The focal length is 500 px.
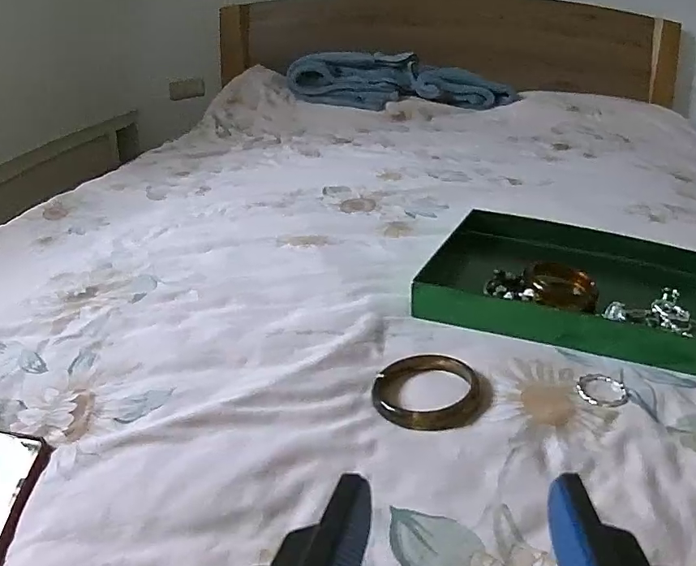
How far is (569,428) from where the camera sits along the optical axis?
29.4 centimetres

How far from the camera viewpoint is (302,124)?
1488 mm

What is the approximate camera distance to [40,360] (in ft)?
1.376

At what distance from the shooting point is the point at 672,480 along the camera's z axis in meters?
0.238

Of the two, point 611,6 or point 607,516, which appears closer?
point 607,516

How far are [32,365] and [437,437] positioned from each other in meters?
0.389

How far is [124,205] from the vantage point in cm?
86.8

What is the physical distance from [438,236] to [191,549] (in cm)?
46.1

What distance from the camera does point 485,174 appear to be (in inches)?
34.57

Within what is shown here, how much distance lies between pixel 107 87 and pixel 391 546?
2.150 meters

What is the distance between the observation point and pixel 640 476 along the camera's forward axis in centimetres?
24.8

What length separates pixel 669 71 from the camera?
1.624m

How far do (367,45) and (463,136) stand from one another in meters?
0.781

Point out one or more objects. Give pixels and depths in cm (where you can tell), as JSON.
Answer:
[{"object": "small silver ring", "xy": [602, 390]}, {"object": "bedspread", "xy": [225, 311], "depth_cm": 46.8}, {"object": "glossy brown bangle", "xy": [425, 402]}]

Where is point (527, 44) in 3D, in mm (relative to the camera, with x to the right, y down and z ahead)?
(638, -954, 1700)

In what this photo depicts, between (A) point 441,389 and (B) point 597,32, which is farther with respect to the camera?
(B) point 597,32

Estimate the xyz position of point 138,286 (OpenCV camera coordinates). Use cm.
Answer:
(-24.3, -0.3, 54.0)

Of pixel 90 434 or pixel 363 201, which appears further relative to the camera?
pixel 363 201
